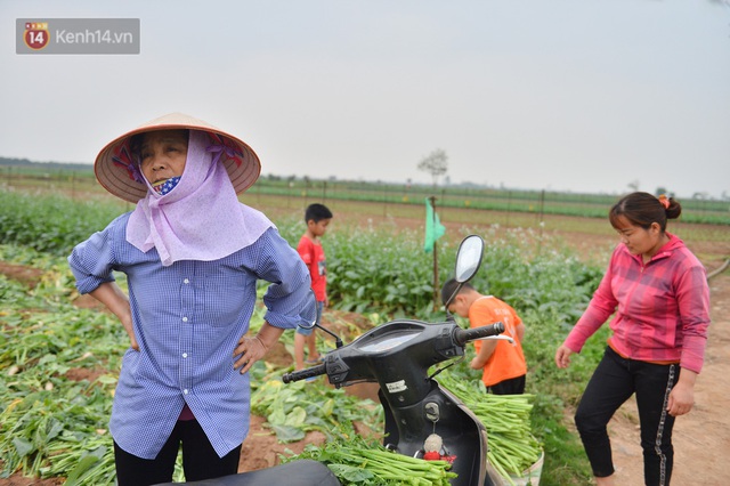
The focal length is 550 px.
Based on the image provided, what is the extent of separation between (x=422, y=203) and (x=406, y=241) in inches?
1393

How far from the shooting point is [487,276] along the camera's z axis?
757cm

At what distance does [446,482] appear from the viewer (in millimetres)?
1617

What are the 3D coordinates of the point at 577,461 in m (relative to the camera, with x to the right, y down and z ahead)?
(1.55, 1.59, 3.97)

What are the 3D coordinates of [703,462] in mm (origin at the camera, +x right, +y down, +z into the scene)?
(2556, 1659, 4125)

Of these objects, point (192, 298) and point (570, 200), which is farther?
point (570, 200)

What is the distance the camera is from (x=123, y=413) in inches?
73.4

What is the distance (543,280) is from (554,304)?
1.84 feet

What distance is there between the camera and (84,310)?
6406 mm

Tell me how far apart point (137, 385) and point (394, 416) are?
882mm

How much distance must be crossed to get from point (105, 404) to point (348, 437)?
2.86m

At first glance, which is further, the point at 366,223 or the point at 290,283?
the point at 366,223

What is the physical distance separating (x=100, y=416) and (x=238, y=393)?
93.1 inches

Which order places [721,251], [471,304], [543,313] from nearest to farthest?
[471,304] < [543,313] < [721,251]

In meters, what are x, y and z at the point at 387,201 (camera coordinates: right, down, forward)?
(1.79, -3.35, 43.97)

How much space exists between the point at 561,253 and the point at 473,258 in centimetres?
776

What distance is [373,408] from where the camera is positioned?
14.3ft

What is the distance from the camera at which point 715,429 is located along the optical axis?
4668 millimetres

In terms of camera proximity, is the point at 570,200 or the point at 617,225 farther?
the point at 570,200

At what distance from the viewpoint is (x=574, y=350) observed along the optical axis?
11.2 feet

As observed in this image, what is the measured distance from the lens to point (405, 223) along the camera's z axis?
87.0ft

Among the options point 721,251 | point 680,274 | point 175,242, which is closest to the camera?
point 175,242

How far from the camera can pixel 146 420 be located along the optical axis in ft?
5.98
